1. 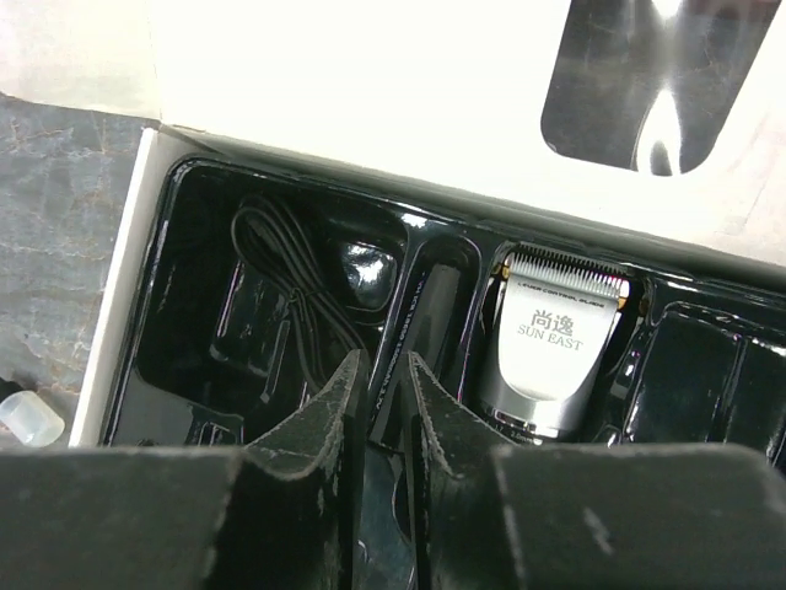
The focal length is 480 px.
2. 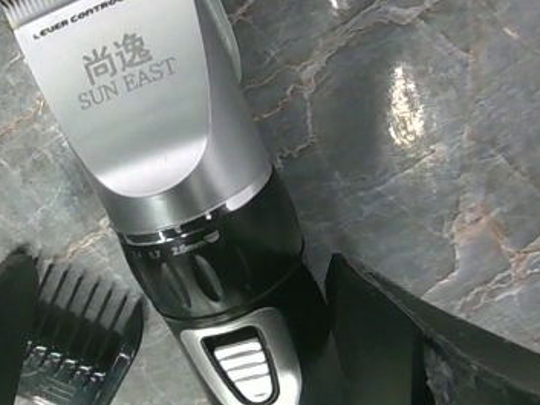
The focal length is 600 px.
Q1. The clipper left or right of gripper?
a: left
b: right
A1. a

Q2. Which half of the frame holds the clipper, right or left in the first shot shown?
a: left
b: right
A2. b

